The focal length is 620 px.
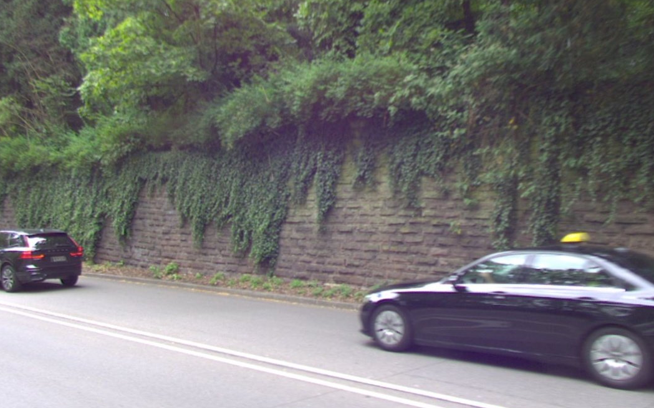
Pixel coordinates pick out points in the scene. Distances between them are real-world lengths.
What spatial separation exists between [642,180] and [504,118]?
8.54ft

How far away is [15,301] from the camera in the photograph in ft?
49.2

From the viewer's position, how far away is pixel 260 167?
52.7ft

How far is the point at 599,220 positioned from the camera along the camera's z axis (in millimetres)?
10101

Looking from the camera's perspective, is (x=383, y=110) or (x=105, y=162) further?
(x=105, y=162)

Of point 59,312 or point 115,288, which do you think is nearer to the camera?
point 59,312

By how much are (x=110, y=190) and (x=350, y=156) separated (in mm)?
10940

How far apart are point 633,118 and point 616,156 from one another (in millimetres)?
609

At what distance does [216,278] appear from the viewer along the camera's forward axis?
1696 centimetres

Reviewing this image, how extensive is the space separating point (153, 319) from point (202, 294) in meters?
4.18

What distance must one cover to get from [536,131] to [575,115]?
76 cm

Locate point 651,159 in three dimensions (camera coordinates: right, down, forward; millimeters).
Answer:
(4916, -642, 9474)

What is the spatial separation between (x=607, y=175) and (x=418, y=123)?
3.94 m

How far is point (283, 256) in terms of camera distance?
1532 centimetres

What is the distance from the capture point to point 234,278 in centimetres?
1672

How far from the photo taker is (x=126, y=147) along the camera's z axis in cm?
1984

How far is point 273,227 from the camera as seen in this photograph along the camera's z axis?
50.6 feet

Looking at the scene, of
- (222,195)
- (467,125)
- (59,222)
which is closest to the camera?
(467,125)

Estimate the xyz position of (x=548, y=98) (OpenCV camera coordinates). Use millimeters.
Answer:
(3813, -1752, 10818)

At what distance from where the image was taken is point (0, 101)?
26.8 meters

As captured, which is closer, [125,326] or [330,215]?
[125,326]

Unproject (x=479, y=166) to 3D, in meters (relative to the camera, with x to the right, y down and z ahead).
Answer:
(2.84, -0.67, 11.65)

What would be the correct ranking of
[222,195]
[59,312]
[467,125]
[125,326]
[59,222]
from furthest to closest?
[59,222], [222,195], [59,312], [467,125], [125,326]
